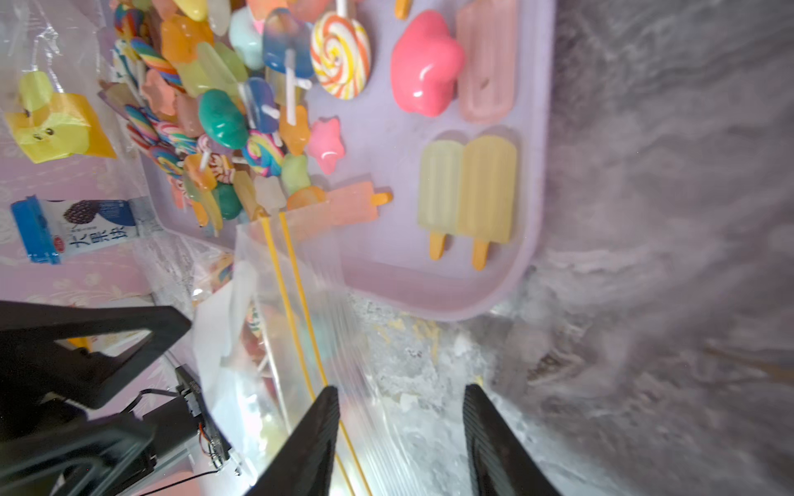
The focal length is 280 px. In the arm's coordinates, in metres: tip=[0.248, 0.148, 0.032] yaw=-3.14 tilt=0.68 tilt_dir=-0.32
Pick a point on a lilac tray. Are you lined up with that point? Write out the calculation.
Lilac tray: at (390, 269)
Going straight down, the gripper lands at: (437, 361)
Offset right in the image ~ -0.022 m
Offset up in the image ~ 0.034 m
Image right, in the arm's axes = (cos(yaw), sin(yaw)) = (cos(-3.14), sin(-3.14)) = (-1.000, -0.002)
Image up, in the arm's axes = (-sin(yaw), cos(yaw)) = (0.002, -1.000)
Move = offset right * image right + offset up * image up = -0.022 * (-1.000, -0.002) + 0.034 * (0.002, -1.000) = (0.022, -0.034) m
Goal = tip + move = (0.248, 0.148) + (0.022, -0.034) = (0.270, 0.114) m
Length of the move = sqrt(0.022**2 + (-0.034)**2) = 0.040 m
Lined up (within 0.02 m)? 0.040 >= 0.02, so no
